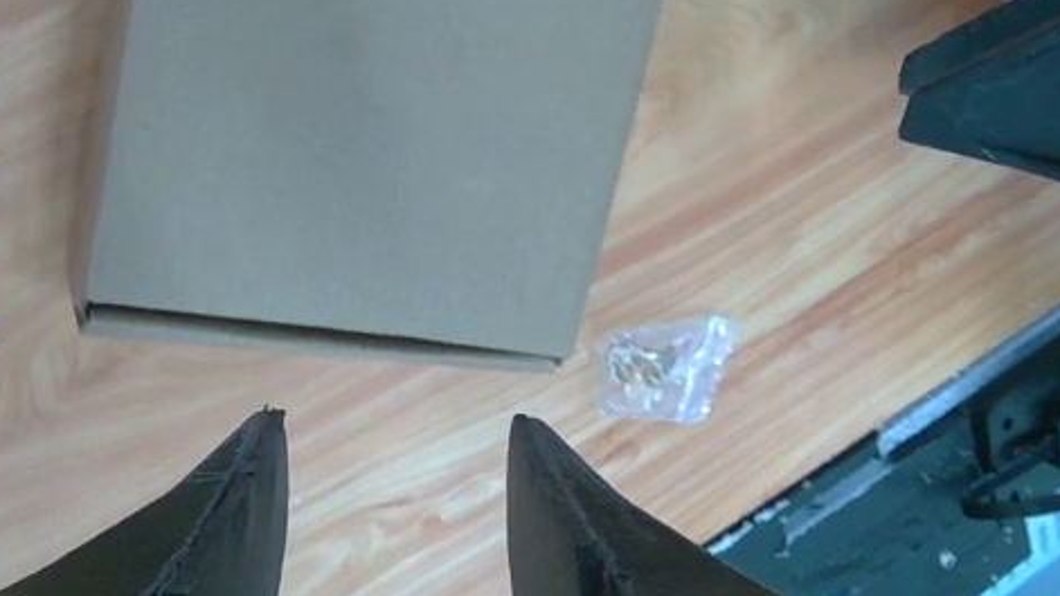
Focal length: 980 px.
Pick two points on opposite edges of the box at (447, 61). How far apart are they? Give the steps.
Real span ~ 13.2 cm
Edge pixels: (118, 9), (638, 91)
Apparent span = sqrt((638 - 118)**2 + (91 - 9)**2) = 526 px
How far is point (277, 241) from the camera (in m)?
0.230
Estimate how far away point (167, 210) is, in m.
0.218
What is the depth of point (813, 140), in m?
0.332
